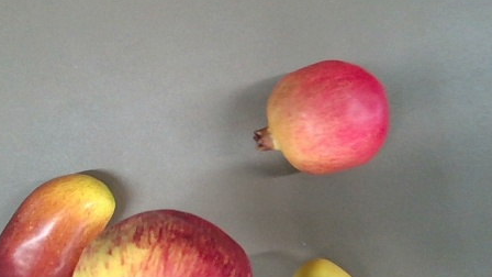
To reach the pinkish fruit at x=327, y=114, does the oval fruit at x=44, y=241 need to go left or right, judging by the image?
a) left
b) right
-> b) right
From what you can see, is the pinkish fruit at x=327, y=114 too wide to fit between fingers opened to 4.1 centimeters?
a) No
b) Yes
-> b) Yes
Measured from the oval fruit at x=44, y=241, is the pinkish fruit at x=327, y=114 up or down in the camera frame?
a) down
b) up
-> b) up
